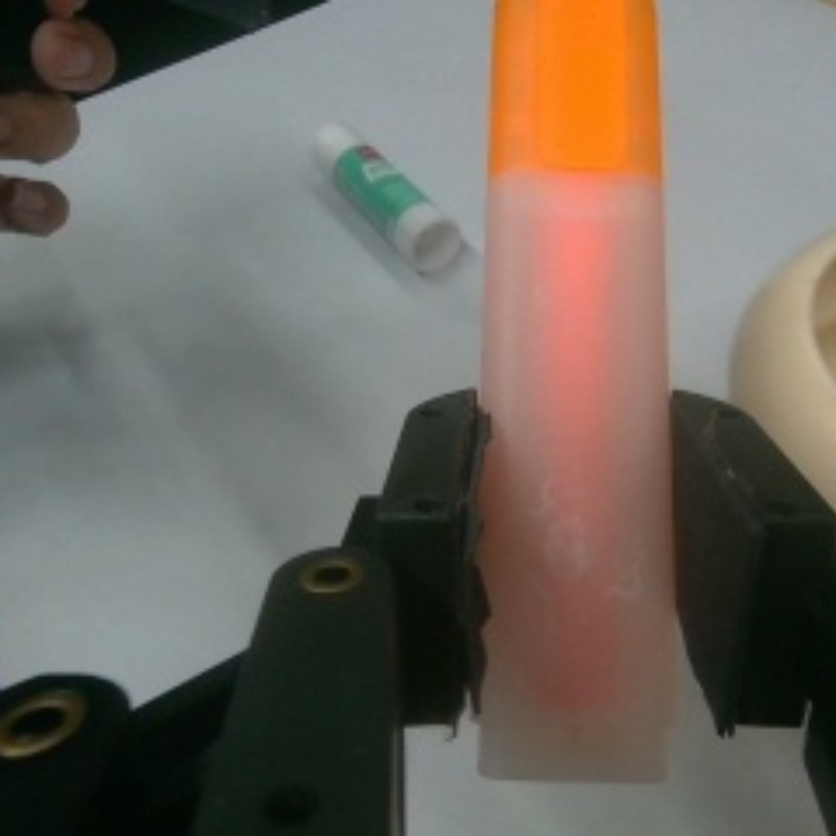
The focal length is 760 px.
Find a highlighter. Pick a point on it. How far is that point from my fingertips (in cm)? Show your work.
Where the fingertips would meet: at (557, 461), depth ~ 11.2 cm
Highlighter: at (573, 391), depth ~ 8.3 cm
Forward = object depth - fingertip depth = 8.3 - 11.2 = -2.9 cm
Right of the fingertips ~ -0.1 cm
Down from the fingertips ~ -0.9 cm
Straight-line distance = sqrt(forward**2 + right**2 + down**2) = sqrt((-2.9)**2 + (-0.1)**2 + (-0.9)**2) = 3.0 cm
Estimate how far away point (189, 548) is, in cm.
24.8
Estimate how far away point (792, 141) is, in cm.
35.2
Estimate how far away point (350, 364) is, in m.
0.292
